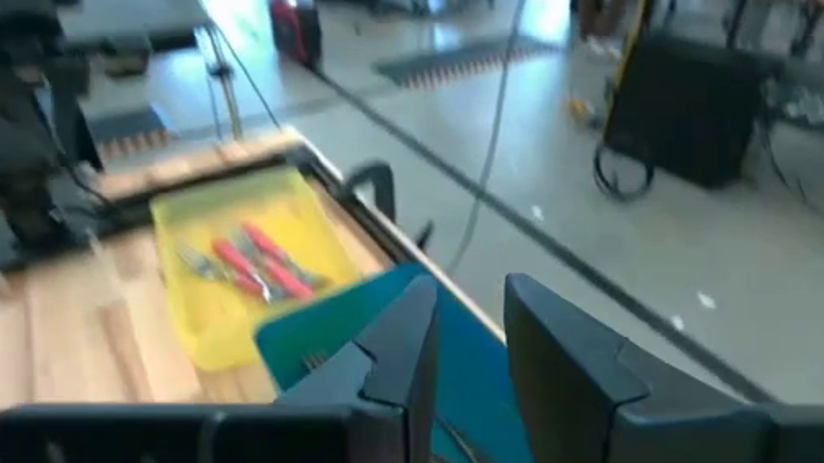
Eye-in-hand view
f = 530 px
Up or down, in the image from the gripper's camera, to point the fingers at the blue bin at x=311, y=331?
down
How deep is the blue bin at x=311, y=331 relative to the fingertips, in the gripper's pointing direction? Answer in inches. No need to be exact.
13 inches
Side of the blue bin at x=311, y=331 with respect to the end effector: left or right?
left
